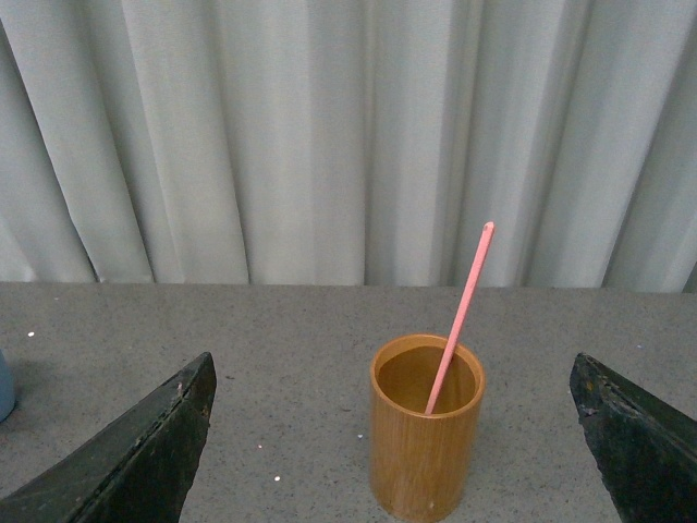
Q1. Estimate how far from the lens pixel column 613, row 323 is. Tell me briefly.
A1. The estimated depth of pixel column 613, row 323 from the camera is 56.0 centimetres.

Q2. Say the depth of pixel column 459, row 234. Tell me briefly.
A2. From the viewpoint of this photo, pixel column 459, row 234 is 64.6 centimetres away.

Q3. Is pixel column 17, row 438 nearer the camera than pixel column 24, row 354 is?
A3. Yes

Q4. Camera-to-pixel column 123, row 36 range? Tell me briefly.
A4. From where the picture was taken, pixel column 123, row 36 is about 49.2 centimetres away.

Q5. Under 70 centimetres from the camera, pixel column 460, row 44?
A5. Yes

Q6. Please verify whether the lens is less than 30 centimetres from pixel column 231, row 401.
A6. No

